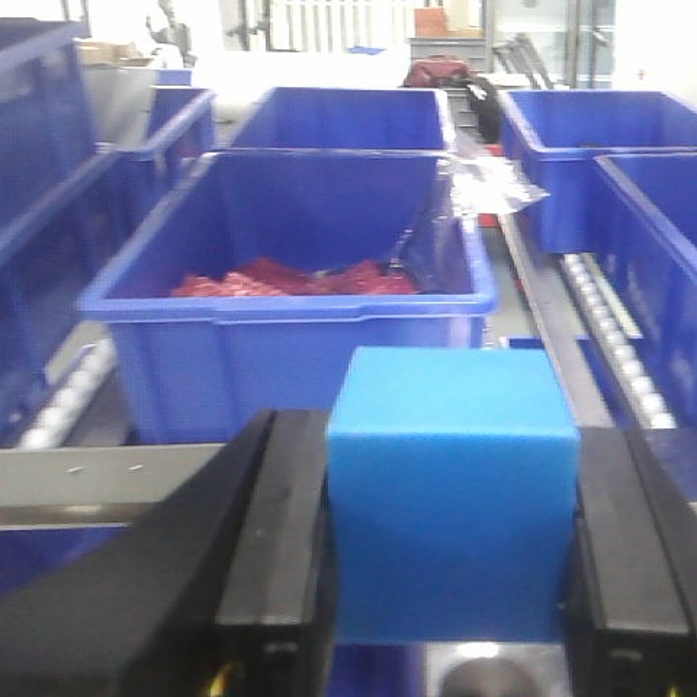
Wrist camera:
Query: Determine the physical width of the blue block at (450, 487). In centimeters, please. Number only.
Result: 3.3
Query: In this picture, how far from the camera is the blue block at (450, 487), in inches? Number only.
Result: 3.8
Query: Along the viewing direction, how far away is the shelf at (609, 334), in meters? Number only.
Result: 0.906
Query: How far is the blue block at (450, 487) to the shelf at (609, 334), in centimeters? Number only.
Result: 83.9
